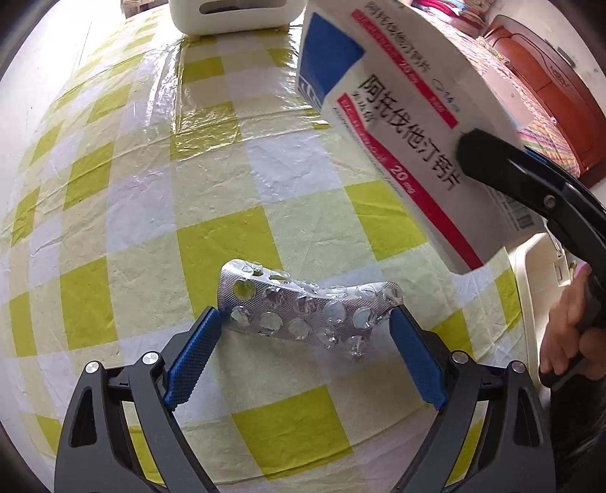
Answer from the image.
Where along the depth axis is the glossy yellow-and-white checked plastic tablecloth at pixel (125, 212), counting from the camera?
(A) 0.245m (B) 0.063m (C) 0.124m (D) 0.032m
(C) 0.124m
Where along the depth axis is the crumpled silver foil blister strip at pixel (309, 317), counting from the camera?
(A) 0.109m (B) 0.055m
(A) 0.109m
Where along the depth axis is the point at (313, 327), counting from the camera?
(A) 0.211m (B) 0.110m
(B) 0.110m
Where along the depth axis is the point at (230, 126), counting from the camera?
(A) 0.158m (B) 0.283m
(A) 0.158m
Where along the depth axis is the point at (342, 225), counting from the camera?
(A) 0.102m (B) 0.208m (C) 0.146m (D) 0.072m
(C) 0.146m
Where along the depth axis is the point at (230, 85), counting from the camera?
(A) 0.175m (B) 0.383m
(A) 0.175m
